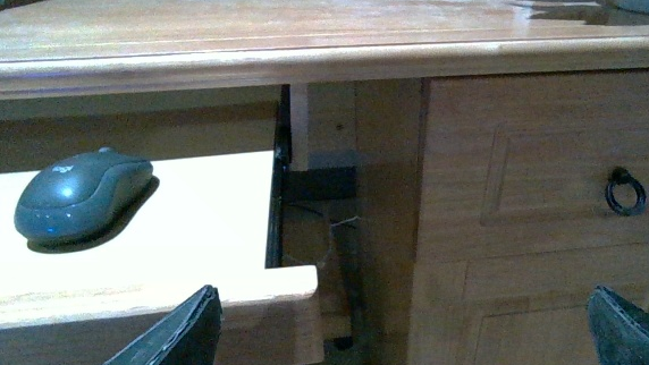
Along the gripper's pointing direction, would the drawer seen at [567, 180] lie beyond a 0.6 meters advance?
no
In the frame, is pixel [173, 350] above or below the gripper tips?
below
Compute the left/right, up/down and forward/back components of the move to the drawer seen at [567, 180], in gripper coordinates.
0.185 meters to the right, 0.127 meters down, 0.306 meters forward
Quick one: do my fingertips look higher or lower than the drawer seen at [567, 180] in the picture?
lower
